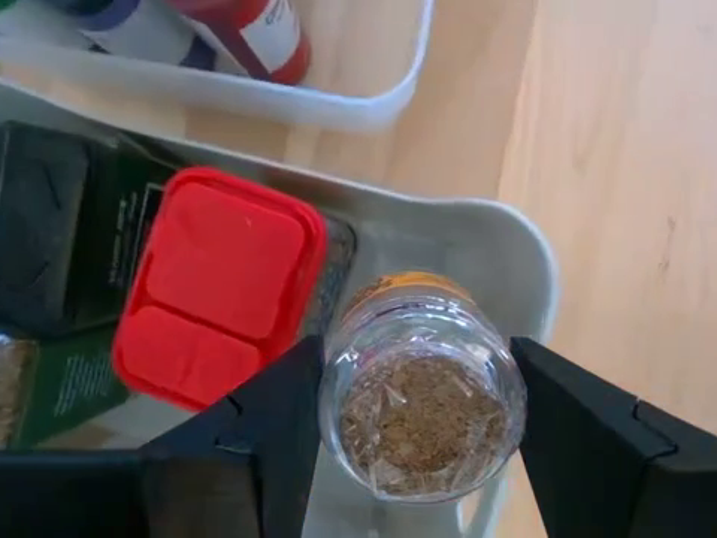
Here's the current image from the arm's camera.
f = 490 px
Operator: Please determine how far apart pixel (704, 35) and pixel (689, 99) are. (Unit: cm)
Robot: 2.7 centimetres
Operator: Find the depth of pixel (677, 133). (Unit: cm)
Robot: 19.7 centimetres
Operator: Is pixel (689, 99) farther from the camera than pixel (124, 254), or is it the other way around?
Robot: pixel (689, 99)
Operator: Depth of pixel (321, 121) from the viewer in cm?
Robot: 19.6 centimetres
